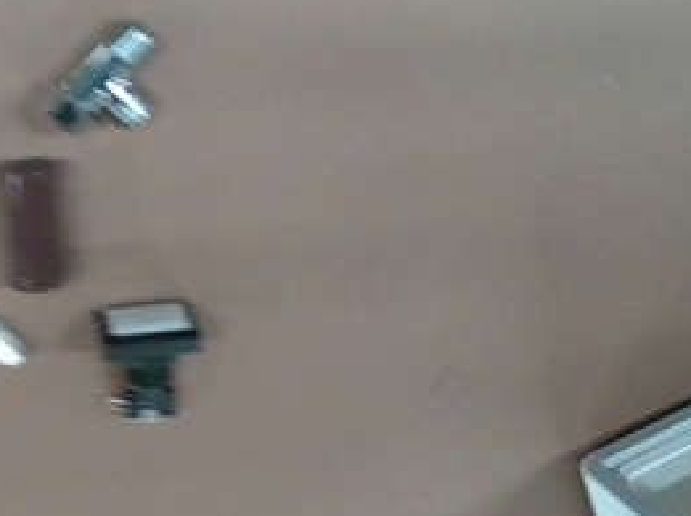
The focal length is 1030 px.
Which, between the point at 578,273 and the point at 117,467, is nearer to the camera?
the point at 117,467

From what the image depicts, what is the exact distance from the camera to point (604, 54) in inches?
22.66

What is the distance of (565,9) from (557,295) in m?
0.158

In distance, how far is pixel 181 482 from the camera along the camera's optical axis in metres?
0.572

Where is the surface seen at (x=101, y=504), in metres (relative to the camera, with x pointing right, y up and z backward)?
(-0.137, -0.139, -0.559)

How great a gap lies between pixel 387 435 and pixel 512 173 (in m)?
0.164

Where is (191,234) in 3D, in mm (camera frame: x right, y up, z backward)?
(-80, 12, -528)

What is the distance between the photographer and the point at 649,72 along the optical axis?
0.588 m

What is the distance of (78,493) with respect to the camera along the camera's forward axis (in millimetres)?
552

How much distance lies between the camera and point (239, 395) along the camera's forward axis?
566mm

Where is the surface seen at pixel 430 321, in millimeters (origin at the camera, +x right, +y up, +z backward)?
(45, -36, -592)

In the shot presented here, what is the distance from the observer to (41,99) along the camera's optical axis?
18.95 inches

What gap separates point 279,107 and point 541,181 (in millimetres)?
156

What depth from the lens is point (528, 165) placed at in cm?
58.2

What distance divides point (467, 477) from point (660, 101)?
0.784 ft

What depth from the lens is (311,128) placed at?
53.3 cm

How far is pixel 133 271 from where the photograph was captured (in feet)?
1.717

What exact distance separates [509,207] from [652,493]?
0.202m
